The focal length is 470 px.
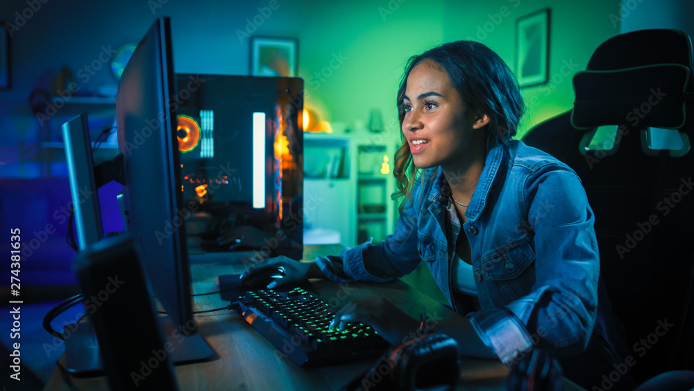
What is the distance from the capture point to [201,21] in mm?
3842

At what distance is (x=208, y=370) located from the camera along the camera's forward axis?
64 cm

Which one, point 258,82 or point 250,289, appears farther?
point 258,82

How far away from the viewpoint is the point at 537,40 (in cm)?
316

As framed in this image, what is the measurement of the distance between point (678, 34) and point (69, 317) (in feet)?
7.06

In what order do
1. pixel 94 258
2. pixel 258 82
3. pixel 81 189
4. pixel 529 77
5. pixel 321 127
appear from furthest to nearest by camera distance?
pixel 321 127, pixel 529 77, pixel 258 82, pixel 81 189, pixel 94 258

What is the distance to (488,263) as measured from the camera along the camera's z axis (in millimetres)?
1027

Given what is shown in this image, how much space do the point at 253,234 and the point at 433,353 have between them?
0.98 m

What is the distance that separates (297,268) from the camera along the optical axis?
1104mm

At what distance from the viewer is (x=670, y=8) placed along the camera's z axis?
1979mm

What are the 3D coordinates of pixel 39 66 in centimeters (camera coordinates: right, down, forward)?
(-233, -98, 358)

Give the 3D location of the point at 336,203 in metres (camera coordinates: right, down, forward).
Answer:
(-0.08, 0.07, 3.89)

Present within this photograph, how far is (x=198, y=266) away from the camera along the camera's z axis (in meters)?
1.35

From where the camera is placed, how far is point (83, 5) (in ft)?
11.9

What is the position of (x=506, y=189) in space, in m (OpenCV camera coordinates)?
(0.34, -0.01, 1.01)

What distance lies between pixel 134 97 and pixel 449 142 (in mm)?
679

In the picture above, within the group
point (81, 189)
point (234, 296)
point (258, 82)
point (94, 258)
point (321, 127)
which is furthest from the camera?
point (321, 127)

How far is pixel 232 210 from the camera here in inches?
53.9

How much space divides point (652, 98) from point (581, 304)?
568 millimetres

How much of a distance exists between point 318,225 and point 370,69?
4.91 feet

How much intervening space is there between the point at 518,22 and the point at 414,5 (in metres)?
1.23

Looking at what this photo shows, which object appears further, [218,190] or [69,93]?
[69,93]
